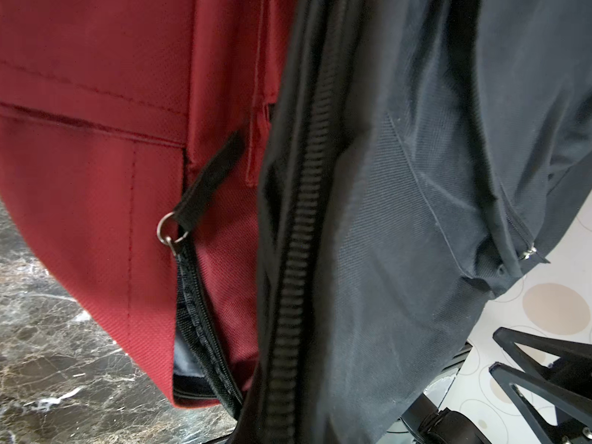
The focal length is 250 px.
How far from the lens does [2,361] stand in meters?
0.15

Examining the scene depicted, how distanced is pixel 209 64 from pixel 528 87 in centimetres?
17.9

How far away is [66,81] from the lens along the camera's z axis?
0.231 feet

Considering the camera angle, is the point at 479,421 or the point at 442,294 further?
the point at 479,421

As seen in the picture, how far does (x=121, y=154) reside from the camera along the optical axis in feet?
0.27

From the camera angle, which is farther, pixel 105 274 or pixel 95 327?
pixel 95 327

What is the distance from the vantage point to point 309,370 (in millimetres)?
69

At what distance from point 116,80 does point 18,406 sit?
0.787ft

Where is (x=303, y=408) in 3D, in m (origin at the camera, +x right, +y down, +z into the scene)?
(0.002, 0.045, 0.065)

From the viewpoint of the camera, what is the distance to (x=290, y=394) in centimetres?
6.5

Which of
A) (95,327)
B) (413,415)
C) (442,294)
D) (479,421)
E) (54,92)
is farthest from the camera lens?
(479,421)

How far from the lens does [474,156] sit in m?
0.15

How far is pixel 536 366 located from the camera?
0.867ft

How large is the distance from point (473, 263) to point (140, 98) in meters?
0.25

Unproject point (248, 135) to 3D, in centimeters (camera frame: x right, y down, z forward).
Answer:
(-2.0, -3.4, 10.3)

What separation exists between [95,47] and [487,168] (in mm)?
197

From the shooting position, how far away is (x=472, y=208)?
0.18 m
